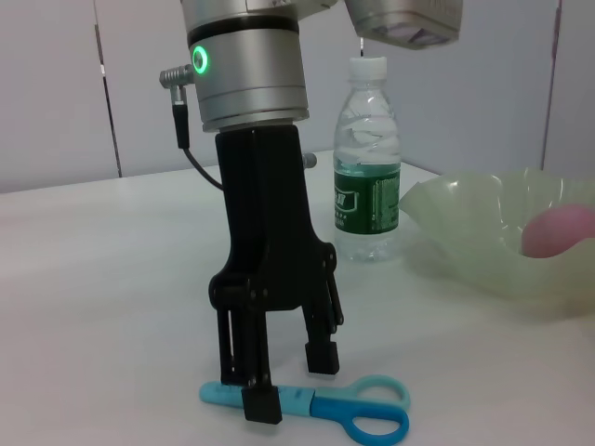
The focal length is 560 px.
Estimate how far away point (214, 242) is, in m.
0.578
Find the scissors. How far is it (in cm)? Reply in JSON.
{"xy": [339, 404], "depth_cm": 31.8}
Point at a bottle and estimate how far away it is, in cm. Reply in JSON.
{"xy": [366, 157], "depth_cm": 47.5}
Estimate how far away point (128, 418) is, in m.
0.325
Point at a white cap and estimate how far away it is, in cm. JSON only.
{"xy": [364, 69], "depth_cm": 45.7}
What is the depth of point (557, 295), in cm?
44.7
